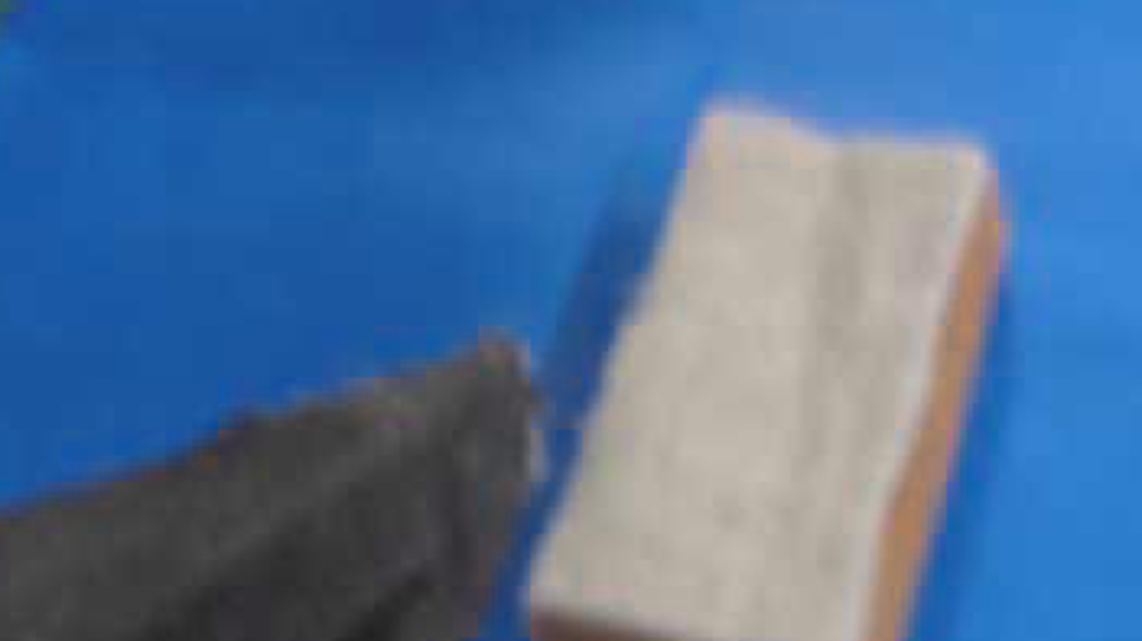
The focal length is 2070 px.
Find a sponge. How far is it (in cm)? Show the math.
Pixel: (782, 411)
Opposite edges: (604, 365), (952, 463)
Apparent size = sqrt((952 - 604)^2 + (463 - 365)^2) = 362 px
Physical size ≈ 5.9 cm
Distance = focal length * physical size / apparent size = 2070 * 5.9 / 362 = 33.7 cm
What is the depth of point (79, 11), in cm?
42.7
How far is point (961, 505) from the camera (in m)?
0.341
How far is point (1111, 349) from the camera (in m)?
0.357
